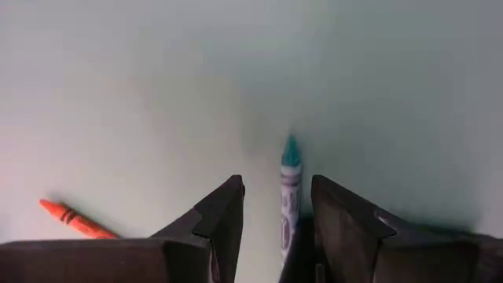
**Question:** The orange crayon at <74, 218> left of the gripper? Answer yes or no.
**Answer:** yes

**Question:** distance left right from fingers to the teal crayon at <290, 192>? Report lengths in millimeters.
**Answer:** 10 mm right

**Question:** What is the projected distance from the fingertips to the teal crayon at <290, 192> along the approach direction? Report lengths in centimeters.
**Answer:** 2.8 cm

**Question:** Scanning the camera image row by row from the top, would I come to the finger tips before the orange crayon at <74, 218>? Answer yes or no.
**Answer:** yes

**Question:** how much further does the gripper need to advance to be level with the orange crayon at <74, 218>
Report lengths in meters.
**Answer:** 0.073 m

